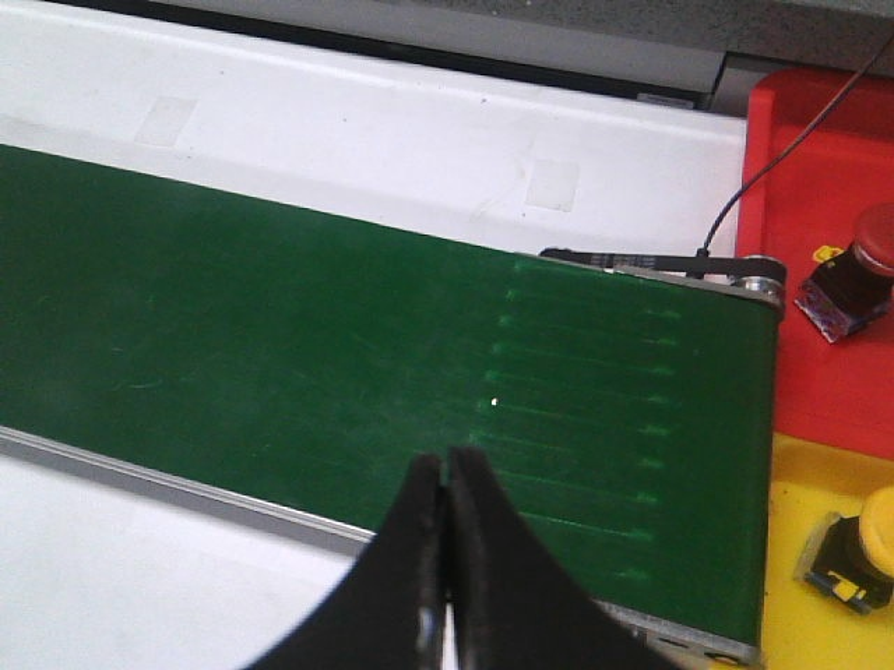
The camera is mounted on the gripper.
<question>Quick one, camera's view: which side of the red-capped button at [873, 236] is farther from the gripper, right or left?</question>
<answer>right</answer>
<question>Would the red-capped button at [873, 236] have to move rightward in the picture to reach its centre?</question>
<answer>no</answer>
